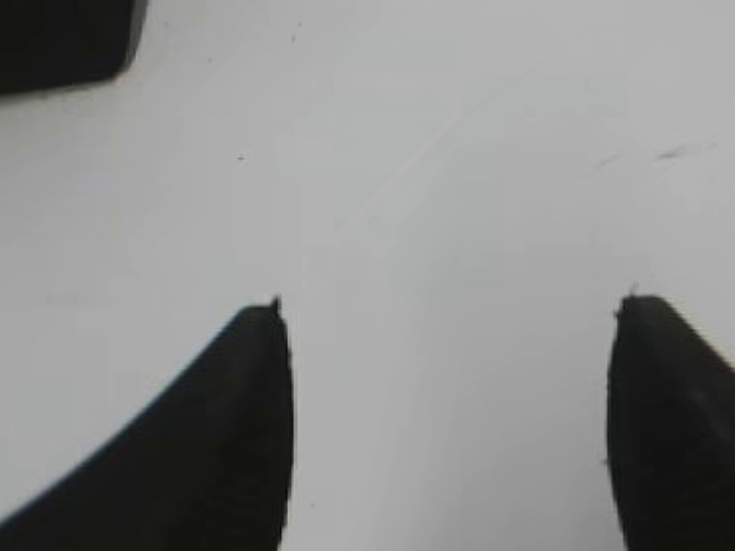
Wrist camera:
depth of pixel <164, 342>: 37.2 centimeters.
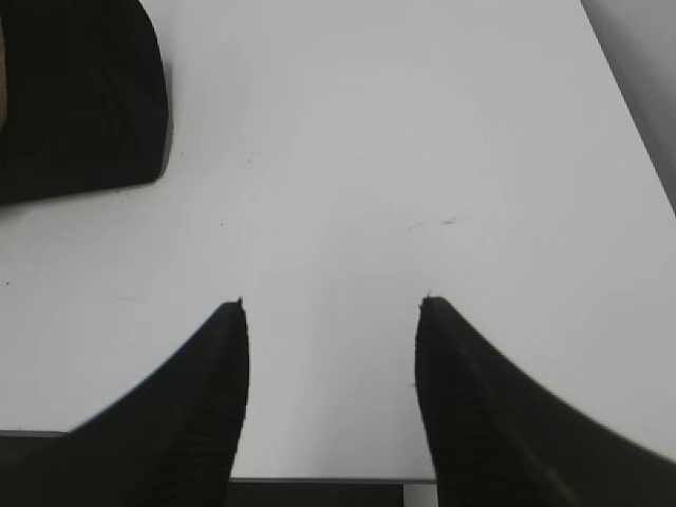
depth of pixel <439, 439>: 10.4 centimeters.
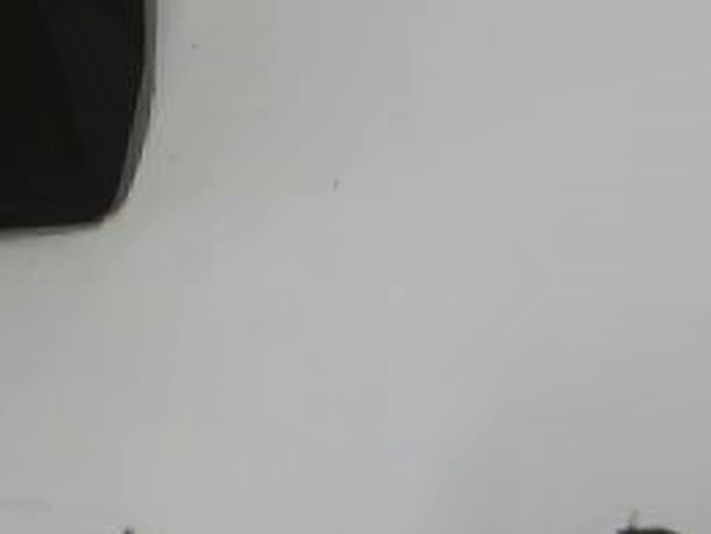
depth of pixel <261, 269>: 42.9 centimeters.
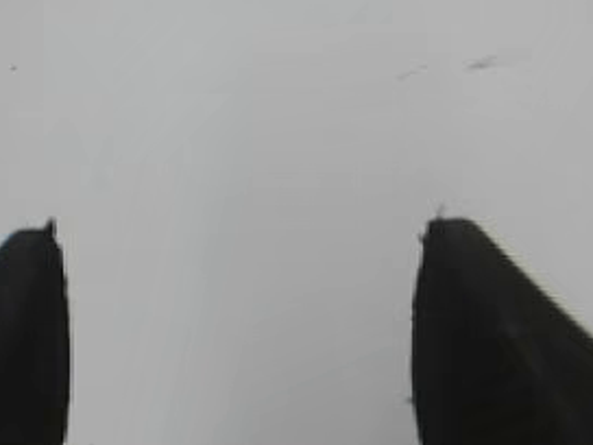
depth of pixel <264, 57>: 40.1 centimeters.
